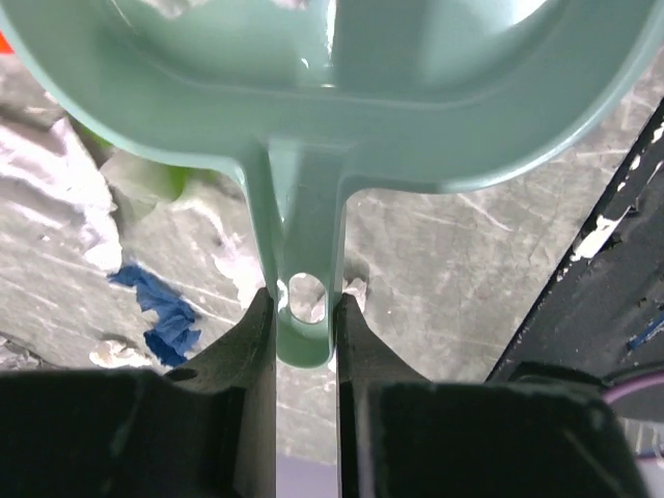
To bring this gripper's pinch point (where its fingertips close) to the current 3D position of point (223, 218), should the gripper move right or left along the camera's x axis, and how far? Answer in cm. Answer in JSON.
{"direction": "left", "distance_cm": 4.9}

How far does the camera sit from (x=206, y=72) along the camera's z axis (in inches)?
4.54

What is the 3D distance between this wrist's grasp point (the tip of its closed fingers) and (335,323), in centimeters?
3.3

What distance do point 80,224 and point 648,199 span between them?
29.8 cm

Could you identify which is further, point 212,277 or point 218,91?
point 212,277

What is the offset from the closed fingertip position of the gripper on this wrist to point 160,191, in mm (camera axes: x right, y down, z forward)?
(-76, -47, 46)

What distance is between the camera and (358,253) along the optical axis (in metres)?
0.231

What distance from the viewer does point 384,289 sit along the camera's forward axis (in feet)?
0.821

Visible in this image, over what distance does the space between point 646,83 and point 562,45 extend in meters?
0.076

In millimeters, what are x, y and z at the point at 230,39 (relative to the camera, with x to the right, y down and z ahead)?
(-27, -58, 111)

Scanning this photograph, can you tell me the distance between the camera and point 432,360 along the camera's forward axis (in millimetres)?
301

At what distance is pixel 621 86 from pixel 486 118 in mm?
31

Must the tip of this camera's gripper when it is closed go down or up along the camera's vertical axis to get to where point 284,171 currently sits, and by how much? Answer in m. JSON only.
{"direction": "up", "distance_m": 0.039}

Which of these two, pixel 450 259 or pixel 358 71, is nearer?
pixel 358 71

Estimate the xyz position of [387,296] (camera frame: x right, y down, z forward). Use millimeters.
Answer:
(35, 28, 254)

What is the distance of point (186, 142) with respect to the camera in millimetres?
106

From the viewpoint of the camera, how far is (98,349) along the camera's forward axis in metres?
0.364

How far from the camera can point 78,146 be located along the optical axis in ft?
0.650

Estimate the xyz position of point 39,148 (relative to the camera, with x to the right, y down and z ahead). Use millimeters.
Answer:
(-145, -51, 201)

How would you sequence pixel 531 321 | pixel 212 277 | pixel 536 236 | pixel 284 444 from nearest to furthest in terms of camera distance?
1. pixel 284 444
2. pixel 536 236
3. pixel 531 321
4. pixel 212 277

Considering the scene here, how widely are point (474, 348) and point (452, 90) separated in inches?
8.35

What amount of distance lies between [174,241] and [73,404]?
235 mm

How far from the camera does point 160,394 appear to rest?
0.112ft

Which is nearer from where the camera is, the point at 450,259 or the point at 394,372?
the point at 394,372

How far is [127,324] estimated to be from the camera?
1.154 ft

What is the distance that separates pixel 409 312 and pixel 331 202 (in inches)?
6.67

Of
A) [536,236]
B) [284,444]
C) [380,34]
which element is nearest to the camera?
[284,444]
